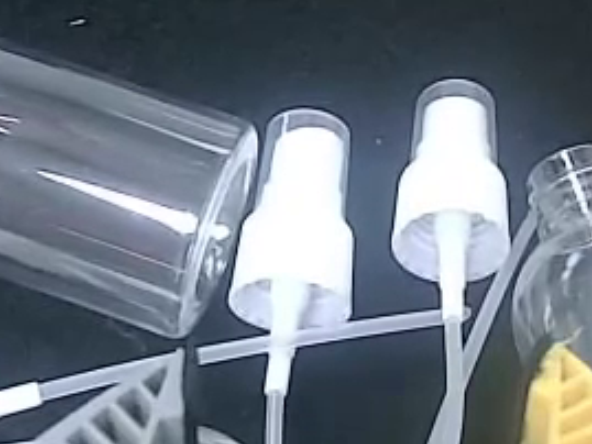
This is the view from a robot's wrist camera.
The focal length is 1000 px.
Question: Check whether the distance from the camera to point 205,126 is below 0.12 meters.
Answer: No

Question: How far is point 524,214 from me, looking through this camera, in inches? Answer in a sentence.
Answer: Looking through the camera, point 524,214 is about 8.9 inches away.

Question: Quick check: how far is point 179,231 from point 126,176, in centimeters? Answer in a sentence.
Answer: As the crow flies, point 179,231 to point 126,176 is 1.4 centimeters.

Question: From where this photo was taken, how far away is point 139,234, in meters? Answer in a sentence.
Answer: Measured from the camera, point 139,234 is 0.181 meters away.

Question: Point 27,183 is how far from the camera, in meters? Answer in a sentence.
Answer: In this image, the depth of point 27,183 is roughly 0.184 meters.

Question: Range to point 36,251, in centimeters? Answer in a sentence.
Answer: Point 36,251 is at a depth of 18.6 centimeters.

